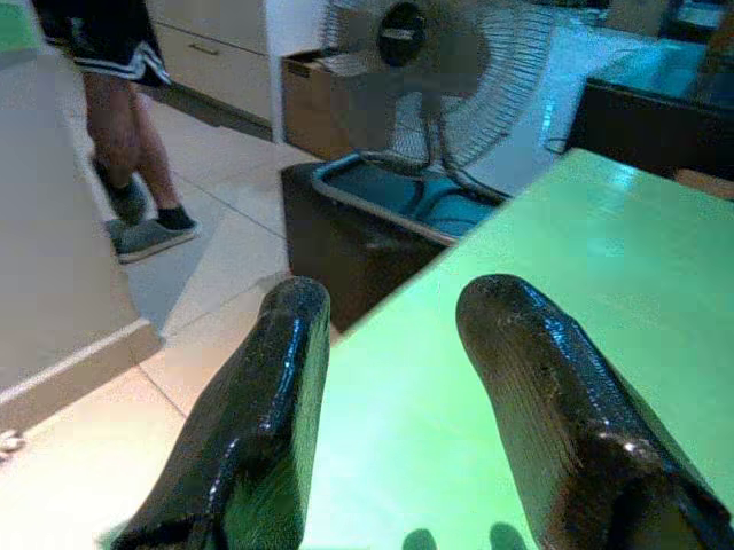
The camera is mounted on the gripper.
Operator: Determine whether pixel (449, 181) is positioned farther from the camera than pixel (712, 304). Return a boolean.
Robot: True
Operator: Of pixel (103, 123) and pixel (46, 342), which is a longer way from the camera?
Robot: Pixel (103, 123).
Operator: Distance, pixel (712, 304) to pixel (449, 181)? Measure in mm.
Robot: 639 mm.
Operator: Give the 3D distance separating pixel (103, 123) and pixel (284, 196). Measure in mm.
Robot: 406 mm.
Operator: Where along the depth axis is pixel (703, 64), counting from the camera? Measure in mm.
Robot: 871 mm.
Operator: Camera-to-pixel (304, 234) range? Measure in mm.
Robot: 998 mm.
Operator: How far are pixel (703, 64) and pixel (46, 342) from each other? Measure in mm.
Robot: 1310 mm.
